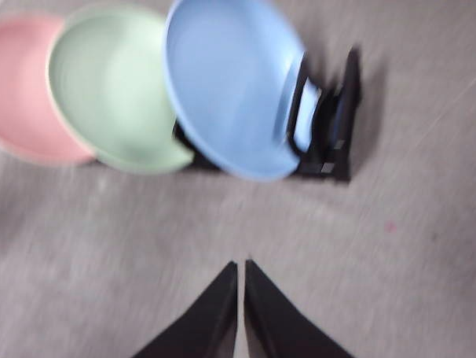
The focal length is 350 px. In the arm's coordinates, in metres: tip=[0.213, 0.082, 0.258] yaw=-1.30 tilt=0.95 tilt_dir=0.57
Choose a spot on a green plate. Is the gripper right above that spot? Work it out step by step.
Green plate: pixel (108, 90)
Spot straight below the gripper: (338, 346)
Offset right in the picture ≈ -0.204 m
Offset up in the picture ≈ 0.257 m
Picture right, in the arm's axes = (cos(yaw), sin(yaw)) = (cos(-1.30), sin(-1.30)) = (0.267, -0.964)
Picture up, in the arm's axes = (-sin(yaw), cos(yaw)) = (0.964, 0.267)
Move = offset right × picture right + offset up × picture up = -0.204 × (0.267, -0.964) + 0.257 × (0.964, 0.267) = (0.193, 0.265) m
New position = tip + move = (0.213, 0.082) + (0.193, 0.265) = (0.406, 0.347) m
Distance to move = √(0.193² + 0.265²) = 0.328 m
Lined up (within 0.02 m)? 0.328 ≥ 0.02, so no
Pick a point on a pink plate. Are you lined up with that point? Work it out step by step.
Pink plate: pixel (23, 123)
Spot straight below the gripper: (338, 346)
Offset right in the picture ≈ -0.333 m
Offset up in the picture ≈ 0.249 m
Picture right, in the arm's axes = (cos(yaw), sin(yaw)) = (cos(-1.30), sin(-1.30)) = (0.267, -0.964)
Picture up, in the arm's axes = (-sin(yaw), cos(yaw)) = (0.964, 0.267)
Move = offset right × picture right + offset up × picture up = -0.333 × (0.267, -0.964) + 0.249 × (0.964, 0.267) = (0.151, 0.387) m
New position = tip + move = (0.213, 0.082) + (0.151, 0.387) = (0.364, 0.469) m
Distance to move = √(0.151² + 0.387²) = 0.415 m
Lined up (within 0.02 m)? 0.415 ≥ 0.02, so no
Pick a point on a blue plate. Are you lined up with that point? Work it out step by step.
Blue plate: pixel (234, 54)
Spot straight below the gripper: (338, 346)
Offset right in the picture ≈ -0.059 m
Offset up in the picture ≈ 0.277 m
Picture right, in the arm's axes = (cos(yaw), sin(yaw)) = (cos(-1.30), sin(-1.30)) = (0.267, -0.964)
Picture up, in the arm's axes = (-sin(yaw), cos(yaw)) = (0.964, 0.267)
Move = offset right × picture right + offset up × picture up = -0.059 × (0.267, -0.964) + 0.277 × (0.964, 0.267) = (0.251, 0.131) m
New position = tip + move = (0.213, 0.082) + (0.251, 0.131) = (0.464, 0.213) m
Distance to move = √(0.251² + 0.131²) = 0.283 m
Lined up (within 0.02 m)? 0.283 ≥ 0.02, so no
